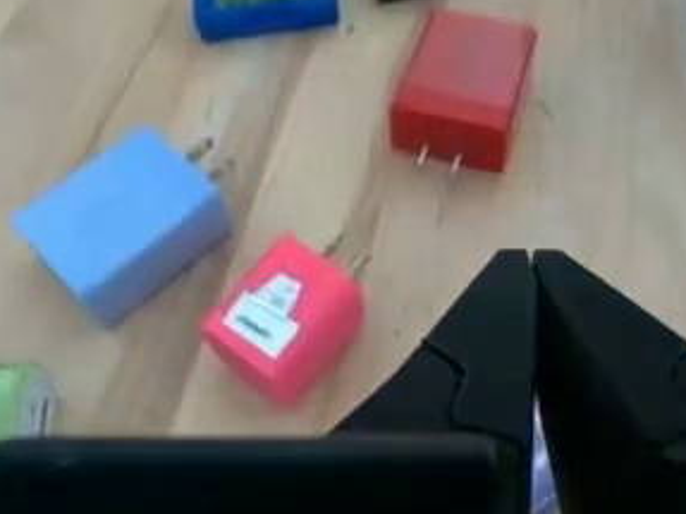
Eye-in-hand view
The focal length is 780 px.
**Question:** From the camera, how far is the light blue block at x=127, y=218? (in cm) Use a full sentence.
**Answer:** From the viewpoint of this photo, the light blue block at x=127, y=218 is 25.2 centimetres away.

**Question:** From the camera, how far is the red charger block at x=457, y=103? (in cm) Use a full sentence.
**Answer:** From the viewpoint of this photo, the red charger block at x=457, y=103 is 28.2 centimetres away.

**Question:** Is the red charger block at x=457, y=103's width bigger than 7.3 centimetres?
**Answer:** No

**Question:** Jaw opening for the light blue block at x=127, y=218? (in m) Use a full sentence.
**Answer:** The span of the light blue block at x=127, y=218 from edge to edge is 0.055 metres.

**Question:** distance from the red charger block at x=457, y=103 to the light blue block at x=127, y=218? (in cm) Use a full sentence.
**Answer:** The red charger block at x=457, y=103 and the light blue block at x=127, y=218 sit about 11.8 centimetres from each other.

